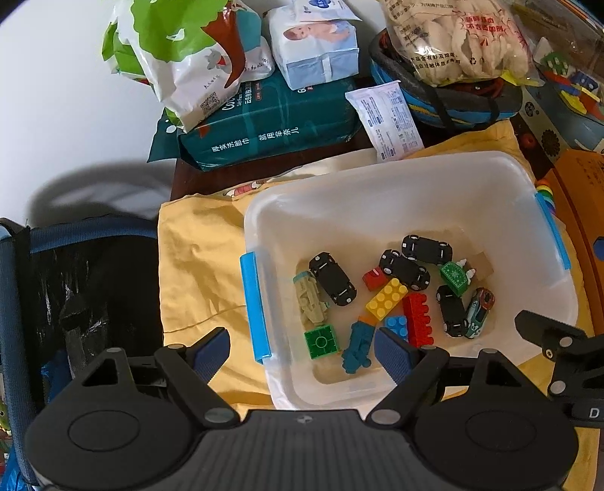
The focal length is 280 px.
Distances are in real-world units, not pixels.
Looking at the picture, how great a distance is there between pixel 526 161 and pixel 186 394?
1.825ft

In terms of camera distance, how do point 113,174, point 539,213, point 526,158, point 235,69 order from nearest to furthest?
point 539,213
point 235,69
point 526,158
point 113,174

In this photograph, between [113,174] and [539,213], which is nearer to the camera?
[539,213]

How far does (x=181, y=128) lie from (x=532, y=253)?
471mm

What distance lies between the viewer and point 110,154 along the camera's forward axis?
56.6 centimetres

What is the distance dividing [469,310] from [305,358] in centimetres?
20.5

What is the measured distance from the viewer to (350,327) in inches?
12.59

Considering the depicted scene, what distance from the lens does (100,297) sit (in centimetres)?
53.2

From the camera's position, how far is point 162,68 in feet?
0.823

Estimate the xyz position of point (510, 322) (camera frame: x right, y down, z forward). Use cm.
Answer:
(24.5, 6.2, 26.0)

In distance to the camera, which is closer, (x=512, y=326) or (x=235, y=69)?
(x=512, y=326)

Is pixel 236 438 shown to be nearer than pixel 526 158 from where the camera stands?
Yes

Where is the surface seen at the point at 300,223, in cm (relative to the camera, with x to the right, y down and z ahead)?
(-0.1, -4.4, 26.8)

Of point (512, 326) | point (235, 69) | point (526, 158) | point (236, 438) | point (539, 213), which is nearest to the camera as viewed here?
point (236, 438)

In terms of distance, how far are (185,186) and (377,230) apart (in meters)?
0.324

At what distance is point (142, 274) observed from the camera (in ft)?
2.111

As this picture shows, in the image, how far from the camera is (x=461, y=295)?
0.296m

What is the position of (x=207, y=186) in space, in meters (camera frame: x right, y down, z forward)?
(-0.153, -0.135, 0.429)

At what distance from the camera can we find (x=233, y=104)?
1.153ft

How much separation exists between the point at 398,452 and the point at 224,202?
1.271 feet

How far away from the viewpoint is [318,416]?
0.061 metres

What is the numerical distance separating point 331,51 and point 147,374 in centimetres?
38.6

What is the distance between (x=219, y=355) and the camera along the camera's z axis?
11.8 cm
